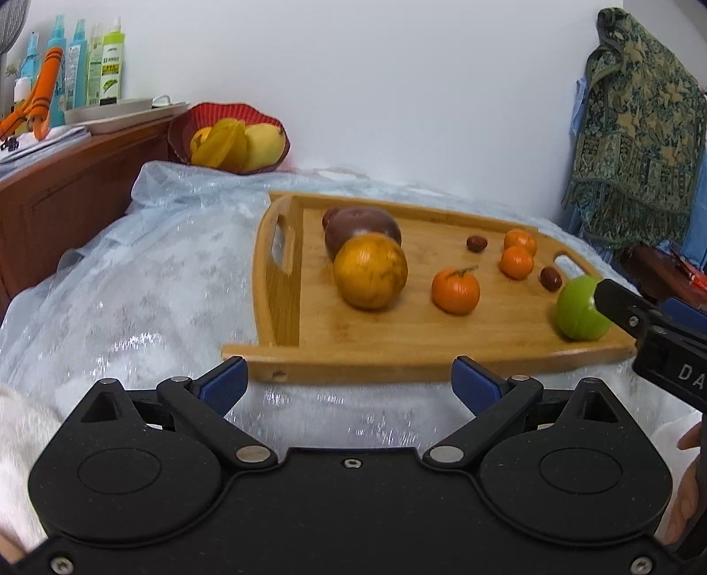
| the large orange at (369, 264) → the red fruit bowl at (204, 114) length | 53.5 cm |
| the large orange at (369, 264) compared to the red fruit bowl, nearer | The large orange |
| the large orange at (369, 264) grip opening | 5.2 cm |
